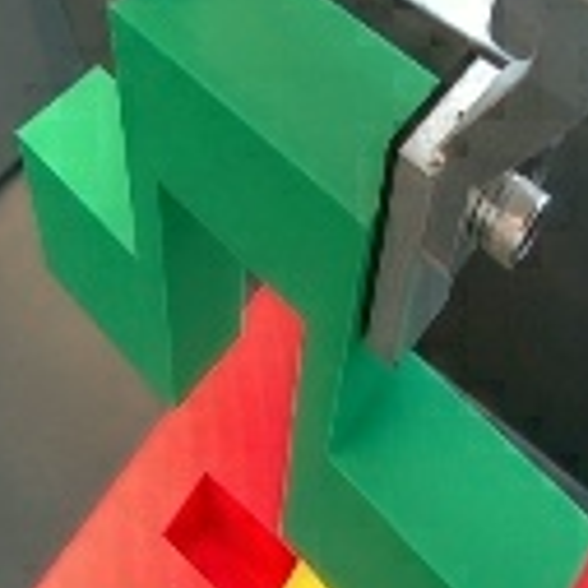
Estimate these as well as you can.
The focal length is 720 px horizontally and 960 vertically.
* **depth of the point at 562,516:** 15 centimeters
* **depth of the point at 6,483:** 40 centimeters
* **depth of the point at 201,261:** 19 centimeters
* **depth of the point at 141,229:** 17 centimeters
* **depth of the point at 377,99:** 13 centimeters
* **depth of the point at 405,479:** 16 centimeters
